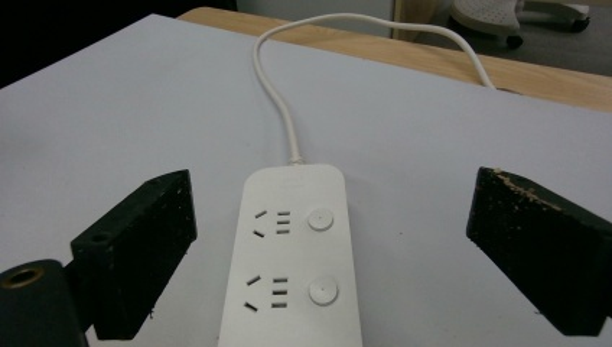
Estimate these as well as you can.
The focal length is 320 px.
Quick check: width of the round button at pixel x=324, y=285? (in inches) 0.6
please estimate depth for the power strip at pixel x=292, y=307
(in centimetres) 15.0
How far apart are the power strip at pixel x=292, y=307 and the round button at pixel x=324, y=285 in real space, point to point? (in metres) 0.018
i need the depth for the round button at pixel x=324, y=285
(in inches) 6.1
